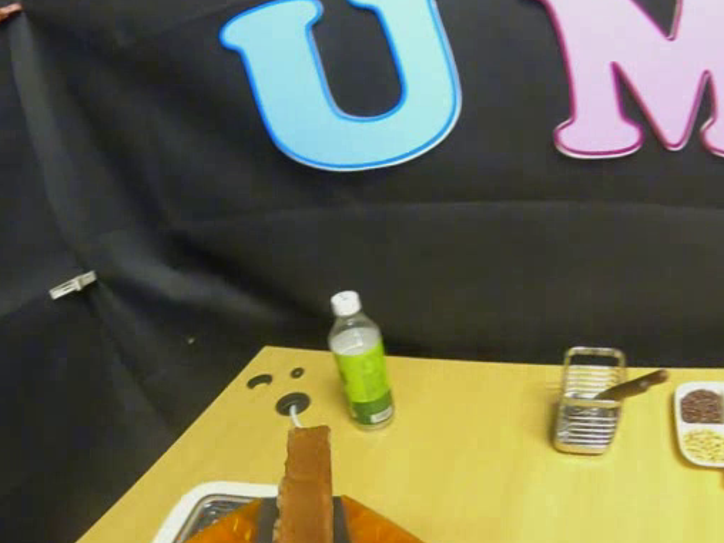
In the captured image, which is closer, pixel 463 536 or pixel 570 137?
pixel 463 536

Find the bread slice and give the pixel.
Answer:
(307,529)

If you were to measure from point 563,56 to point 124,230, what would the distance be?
0.796 meters

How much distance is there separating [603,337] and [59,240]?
96.9 cm

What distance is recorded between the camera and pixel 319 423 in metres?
0.616

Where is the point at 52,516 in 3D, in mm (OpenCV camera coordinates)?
(-576, 520, 618)

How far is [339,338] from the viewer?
0.550 metres

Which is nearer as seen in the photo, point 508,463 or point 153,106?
point 508,463

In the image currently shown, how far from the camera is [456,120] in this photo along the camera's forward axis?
56.8 centimetres

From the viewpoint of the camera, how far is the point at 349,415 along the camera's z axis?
24.57 inches

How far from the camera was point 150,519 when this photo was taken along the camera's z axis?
46.4 centimetres

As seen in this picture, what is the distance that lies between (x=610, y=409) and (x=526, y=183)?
1.097ft

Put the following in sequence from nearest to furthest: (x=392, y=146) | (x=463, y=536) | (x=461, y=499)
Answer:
(x=463, y=536), (x=461, y=499), (x=392, y=146)

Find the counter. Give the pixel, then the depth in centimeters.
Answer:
[595,529], 35.4 centimeters

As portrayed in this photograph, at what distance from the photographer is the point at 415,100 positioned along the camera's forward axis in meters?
0.572

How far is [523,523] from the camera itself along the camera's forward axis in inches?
15.28

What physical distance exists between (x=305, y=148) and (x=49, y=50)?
617mm

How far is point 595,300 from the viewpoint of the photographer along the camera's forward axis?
2.008 ft

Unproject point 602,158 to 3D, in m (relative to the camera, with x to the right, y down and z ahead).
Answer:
(0.306, -0.170, 0.524)
